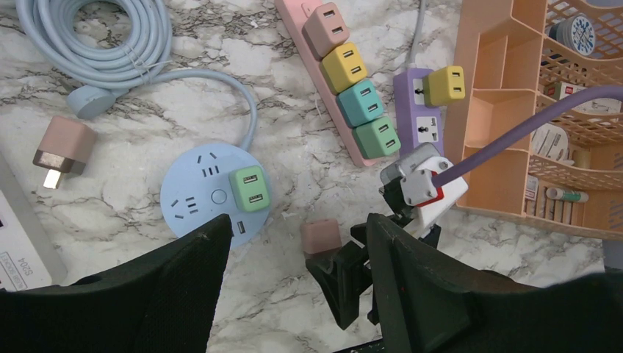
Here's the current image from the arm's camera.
Input: how far ahead along the gripper direction is the round blue socket hub at x=195, y=193
Output: 4.3 inches.
Input: How far ahead along the tool axis is the green USB plug at x=250, y=187 from the TCP?
Output: 3.8 inches.
Input: Is the green USB plug at x=250, y=187 to the gripper's left or to its right?
Output: Left.
Input: Please report the left/right offset of the white power strip at x=33, y=268 from the gripper.
Output: Left 8.9 inches.
Input: how far left or right do the fingers have to go to be in line with the round blue socket hub at x=195, y=193
Output: Left 4.2 inches.
